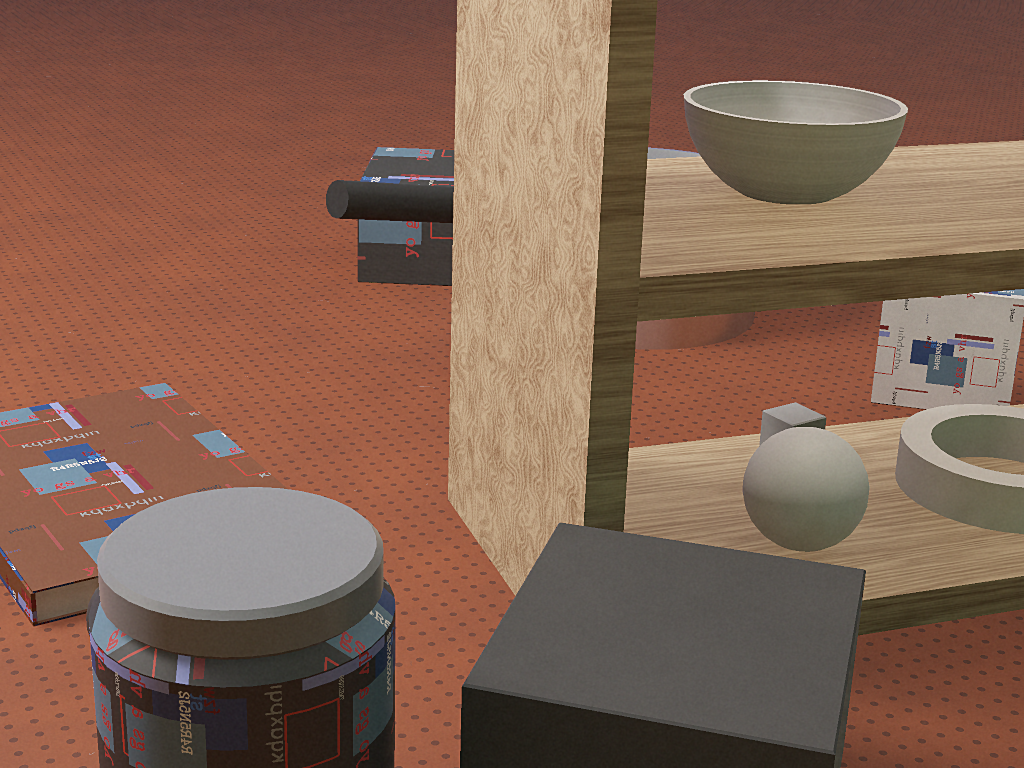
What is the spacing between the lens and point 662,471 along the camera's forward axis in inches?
31.66

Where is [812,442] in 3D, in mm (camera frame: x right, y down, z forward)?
(133, 26, 704)

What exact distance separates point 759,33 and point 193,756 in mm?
2017

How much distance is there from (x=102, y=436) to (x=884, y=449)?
0.411 meters

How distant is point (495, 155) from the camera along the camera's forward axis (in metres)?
0.685

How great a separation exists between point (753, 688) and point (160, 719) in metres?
0.187

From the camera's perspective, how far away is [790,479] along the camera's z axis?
0.697 metres

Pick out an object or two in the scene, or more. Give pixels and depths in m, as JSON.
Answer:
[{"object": "jar", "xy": [244, 635], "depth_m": 0.418}, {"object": "box", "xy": [948, 350], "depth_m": 0.925}]

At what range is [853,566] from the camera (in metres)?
0.714

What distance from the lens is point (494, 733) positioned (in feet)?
1.644

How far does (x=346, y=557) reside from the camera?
0.447 m

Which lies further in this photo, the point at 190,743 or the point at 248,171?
the point at 248,171

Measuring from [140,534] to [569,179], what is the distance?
0.756 ft

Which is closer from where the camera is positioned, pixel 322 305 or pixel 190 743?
pixel 190 743

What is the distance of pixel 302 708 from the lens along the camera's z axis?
428 mm

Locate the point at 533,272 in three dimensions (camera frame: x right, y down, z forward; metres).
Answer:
(0.009, -0.046, 0.652)

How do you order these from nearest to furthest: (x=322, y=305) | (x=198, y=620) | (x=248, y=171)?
(x=198, y=620) → (x=322, y=305) → (x=248, y=171)

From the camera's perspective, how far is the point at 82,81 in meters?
1.801
